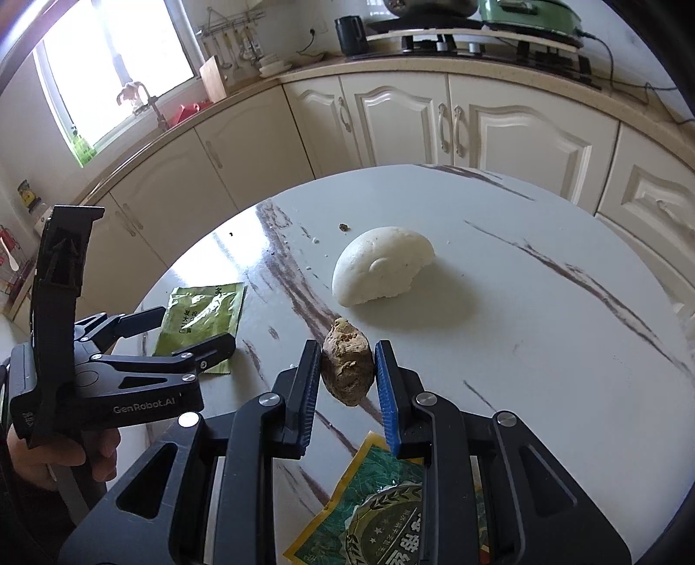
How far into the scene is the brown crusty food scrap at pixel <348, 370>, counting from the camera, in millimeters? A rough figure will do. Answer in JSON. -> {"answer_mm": 108}
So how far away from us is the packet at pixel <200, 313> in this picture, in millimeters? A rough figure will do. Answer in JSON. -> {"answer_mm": 208}
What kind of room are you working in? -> A kitchen
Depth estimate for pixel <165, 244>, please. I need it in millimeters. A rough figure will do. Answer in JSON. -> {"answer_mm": 1010}
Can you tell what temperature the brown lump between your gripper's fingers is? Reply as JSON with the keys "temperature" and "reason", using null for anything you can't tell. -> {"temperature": null, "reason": "I can't tell the lump's temperature from a photo."}
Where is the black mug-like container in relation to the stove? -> It is on the countertop, just to the left of the stove.
